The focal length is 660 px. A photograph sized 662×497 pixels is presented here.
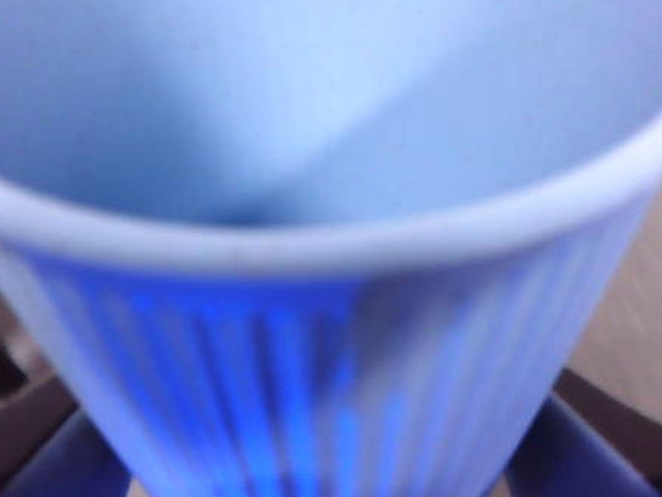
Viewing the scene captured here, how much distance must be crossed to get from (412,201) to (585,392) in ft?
0.14

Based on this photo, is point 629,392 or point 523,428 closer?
point 523,428

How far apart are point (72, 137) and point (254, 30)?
34 millimetres

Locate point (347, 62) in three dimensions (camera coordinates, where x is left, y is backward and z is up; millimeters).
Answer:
(-3, -111, 32)

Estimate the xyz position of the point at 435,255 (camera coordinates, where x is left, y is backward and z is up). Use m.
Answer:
(-0.008, -0.049, -0.001)

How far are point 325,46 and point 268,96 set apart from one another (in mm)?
13

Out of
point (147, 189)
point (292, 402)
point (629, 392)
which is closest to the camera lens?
point (292, 402)

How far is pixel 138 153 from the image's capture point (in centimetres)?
10.5

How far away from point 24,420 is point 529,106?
0.08m

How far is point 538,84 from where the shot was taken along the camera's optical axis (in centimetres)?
9.4

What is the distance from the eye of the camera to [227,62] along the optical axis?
10.8 centimetres

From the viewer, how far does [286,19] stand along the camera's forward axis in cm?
10.7

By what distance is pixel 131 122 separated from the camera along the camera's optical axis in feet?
0.34

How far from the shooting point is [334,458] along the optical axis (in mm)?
70

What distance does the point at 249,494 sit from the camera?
7.6 cm

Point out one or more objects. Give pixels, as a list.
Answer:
- cup (308, 227)

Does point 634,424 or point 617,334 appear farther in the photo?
point 617,334

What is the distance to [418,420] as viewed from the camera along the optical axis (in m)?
0.07
